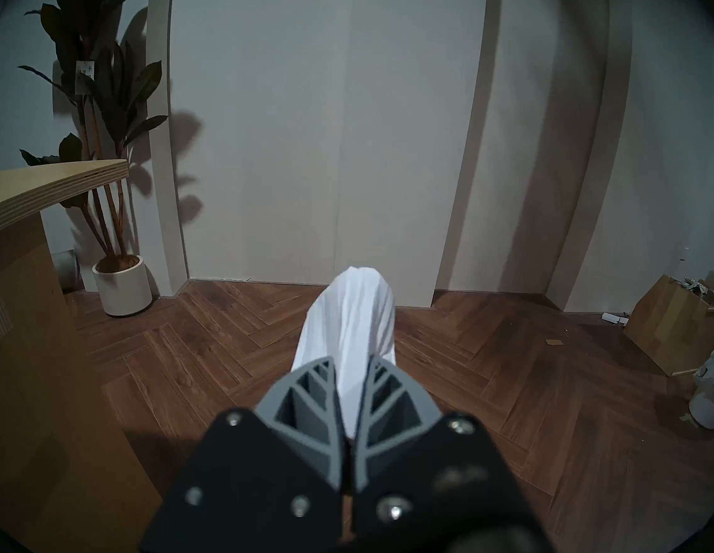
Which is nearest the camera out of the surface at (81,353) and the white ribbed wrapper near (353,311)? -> the white ribbed wrapper near (353,311)
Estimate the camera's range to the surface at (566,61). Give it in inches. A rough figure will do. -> about 49 in
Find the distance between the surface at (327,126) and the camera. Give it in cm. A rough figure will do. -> about 132 cm
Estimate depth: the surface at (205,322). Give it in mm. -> about 1252 mm
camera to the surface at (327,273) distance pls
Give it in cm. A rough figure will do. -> about 163 cm
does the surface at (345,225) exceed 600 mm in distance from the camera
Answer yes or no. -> yes
